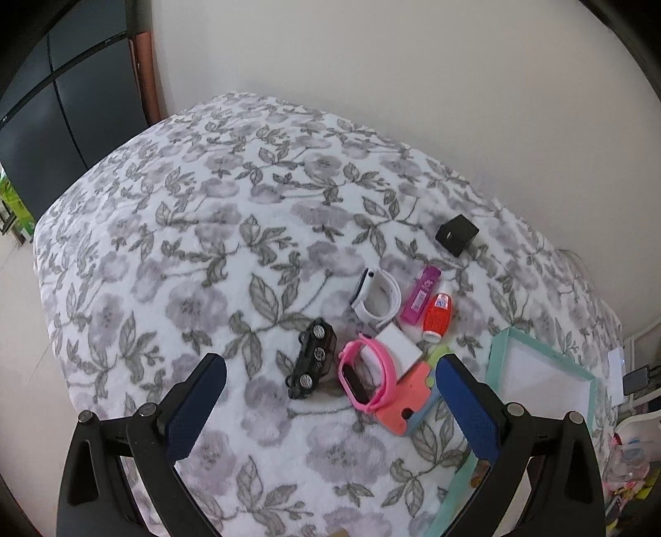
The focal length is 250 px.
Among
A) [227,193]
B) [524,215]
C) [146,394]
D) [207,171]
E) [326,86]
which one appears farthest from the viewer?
[326,86]

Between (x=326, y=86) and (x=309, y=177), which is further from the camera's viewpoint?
(x=326, y=86)

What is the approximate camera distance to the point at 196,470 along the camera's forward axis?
6.51 inches

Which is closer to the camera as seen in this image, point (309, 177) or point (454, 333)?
point (454, 333)

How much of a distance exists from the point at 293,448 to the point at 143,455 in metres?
0.18

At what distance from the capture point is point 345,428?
0.676 ft

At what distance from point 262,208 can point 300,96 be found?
45.2cm

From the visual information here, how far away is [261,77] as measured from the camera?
0.55 metres

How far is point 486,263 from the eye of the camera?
31.4cm

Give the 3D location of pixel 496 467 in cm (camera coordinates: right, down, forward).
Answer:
(4.4, 4.8, 4.2)

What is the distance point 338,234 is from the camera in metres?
0.32

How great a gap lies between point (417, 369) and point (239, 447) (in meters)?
0.18

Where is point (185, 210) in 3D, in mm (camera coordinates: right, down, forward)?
(-209, -108, 317)

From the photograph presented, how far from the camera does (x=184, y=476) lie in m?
0.16

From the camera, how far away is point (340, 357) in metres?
0.23

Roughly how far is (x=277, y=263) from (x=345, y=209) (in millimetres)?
127

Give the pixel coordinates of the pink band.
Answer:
[366,374]

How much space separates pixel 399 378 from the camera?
0.21 meters
